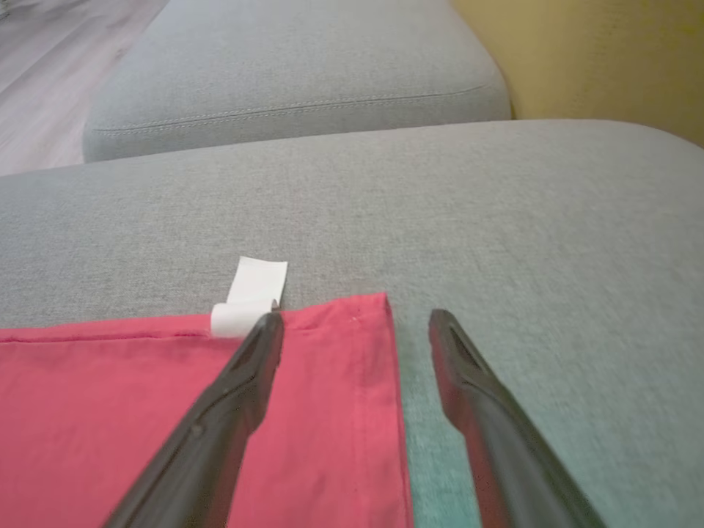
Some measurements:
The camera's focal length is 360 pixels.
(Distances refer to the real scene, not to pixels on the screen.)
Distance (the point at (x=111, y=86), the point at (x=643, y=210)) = 58 centimeters.
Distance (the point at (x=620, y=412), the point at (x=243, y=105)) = 44 centimeters.
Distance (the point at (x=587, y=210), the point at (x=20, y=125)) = 170 centimeters.
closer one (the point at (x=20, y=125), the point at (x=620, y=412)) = The point at (x=620, y=412).
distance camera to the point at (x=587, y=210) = 22 centimeters.
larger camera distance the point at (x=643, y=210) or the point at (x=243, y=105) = The point at (x=243, y=105).
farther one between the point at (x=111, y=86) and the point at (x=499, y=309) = The point at (x=111, y=86).
